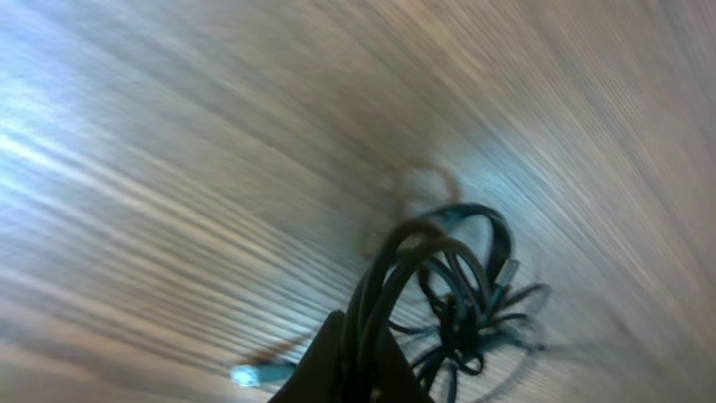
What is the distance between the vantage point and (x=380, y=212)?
220mm

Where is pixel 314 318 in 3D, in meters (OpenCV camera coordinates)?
(-0.030, 0.078, 0.246)

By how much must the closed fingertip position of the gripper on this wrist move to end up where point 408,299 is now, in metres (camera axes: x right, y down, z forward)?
(0.036, 0.035, 0.162)

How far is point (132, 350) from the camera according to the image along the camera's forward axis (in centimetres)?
21.9

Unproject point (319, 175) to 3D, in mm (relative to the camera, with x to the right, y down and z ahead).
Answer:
(-22, -15, 198)

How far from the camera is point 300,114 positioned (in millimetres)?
181

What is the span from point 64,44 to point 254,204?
103mm

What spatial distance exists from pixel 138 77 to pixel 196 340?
0.159m

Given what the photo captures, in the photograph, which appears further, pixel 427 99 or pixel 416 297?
pixel 416 297

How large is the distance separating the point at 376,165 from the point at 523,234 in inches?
5.14

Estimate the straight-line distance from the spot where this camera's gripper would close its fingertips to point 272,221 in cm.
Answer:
12.1

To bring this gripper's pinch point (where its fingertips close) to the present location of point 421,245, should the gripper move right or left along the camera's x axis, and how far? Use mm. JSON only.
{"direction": "right", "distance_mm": 40}

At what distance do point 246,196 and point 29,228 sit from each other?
10.1cm

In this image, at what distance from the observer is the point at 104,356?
0.216 m

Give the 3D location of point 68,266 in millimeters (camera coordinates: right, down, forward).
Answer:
(-150, 33, 185)

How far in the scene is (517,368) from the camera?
343 millimetres

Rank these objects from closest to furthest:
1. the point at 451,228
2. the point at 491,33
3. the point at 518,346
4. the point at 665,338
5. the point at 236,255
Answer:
the point at 491,33
the point at 236,255
the point at 451,228
the point at 518,346
the point at 665,338

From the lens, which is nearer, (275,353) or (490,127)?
(490,127)

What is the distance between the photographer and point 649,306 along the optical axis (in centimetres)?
35.5

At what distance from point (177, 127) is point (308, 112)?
61 mm

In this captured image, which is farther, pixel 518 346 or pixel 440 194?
pixel 518 346

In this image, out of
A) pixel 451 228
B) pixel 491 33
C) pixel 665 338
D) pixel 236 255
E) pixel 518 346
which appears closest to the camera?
pixel 491 33

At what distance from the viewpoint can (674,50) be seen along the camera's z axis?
8.75 inches

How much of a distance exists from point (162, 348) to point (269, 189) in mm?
127

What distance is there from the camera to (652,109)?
0.786 ft

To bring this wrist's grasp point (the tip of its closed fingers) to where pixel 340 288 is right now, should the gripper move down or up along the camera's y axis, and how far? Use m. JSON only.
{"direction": "down", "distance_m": 0.023}

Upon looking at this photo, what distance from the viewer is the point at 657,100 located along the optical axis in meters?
0.237
